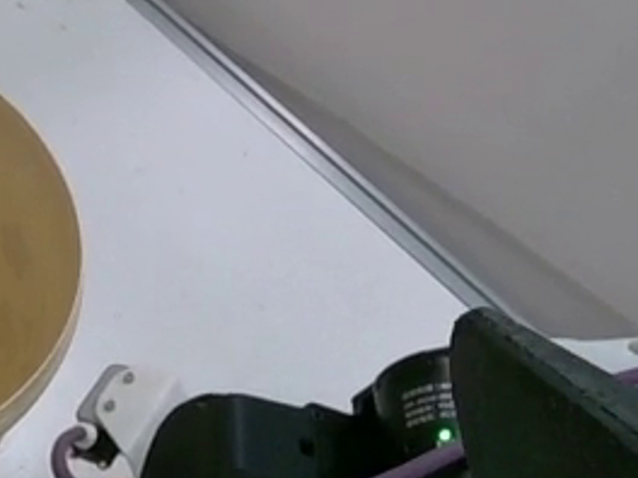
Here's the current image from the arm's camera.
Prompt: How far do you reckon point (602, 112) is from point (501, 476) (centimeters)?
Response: 77.0

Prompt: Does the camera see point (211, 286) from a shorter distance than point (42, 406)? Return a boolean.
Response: false

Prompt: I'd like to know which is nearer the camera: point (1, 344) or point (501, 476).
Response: point (501, 476)

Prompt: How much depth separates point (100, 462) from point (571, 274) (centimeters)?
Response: 45.1

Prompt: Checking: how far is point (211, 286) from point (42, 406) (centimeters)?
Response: 18.4

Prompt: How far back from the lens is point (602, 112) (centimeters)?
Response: 85.4

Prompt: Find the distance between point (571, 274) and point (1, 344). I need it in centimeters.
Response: 59.3

